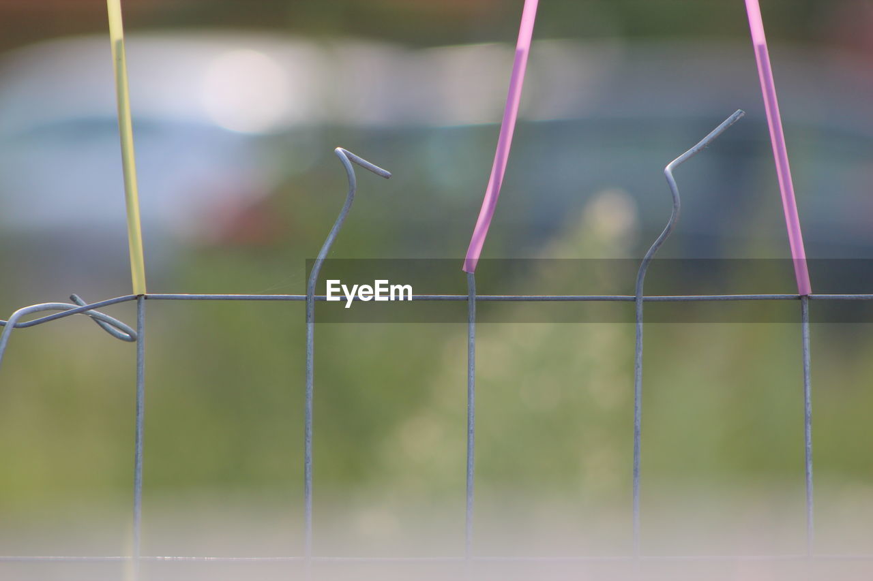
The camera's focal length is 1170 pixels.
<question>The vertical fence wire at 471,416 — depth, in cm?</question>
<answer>about 36.5 cm</answer>
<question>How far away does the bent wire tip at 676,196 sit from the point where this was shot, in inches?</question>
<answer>about 14.1 in</answer>
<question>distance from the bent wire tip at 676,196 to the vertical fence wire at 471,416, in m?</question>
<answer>about 0.092 m</answer>
